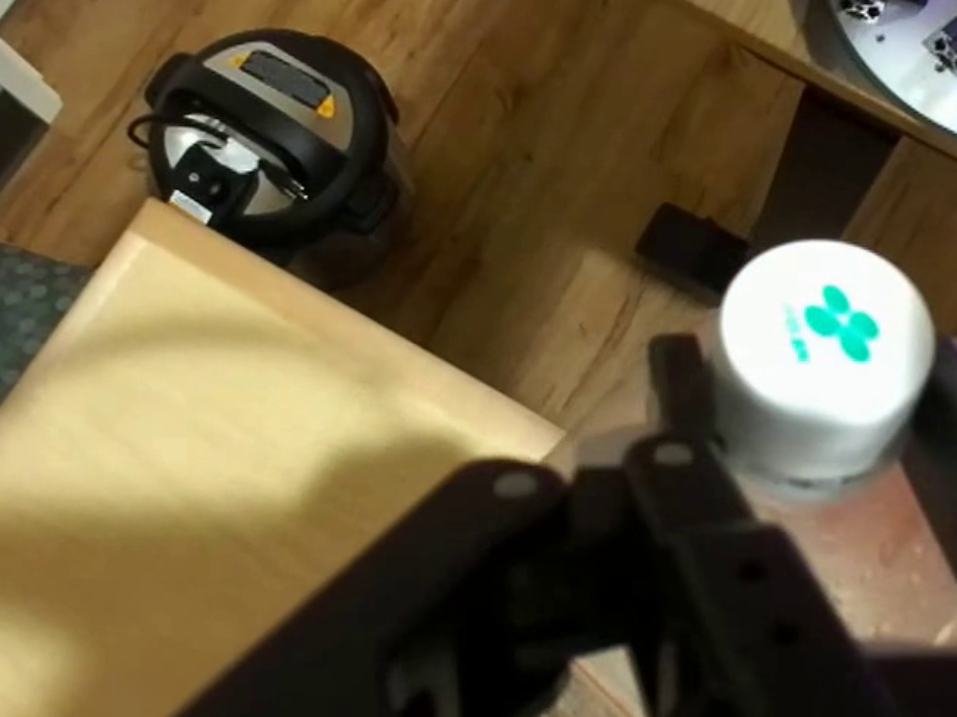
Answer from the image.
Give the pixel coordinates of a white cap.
(823, 351)

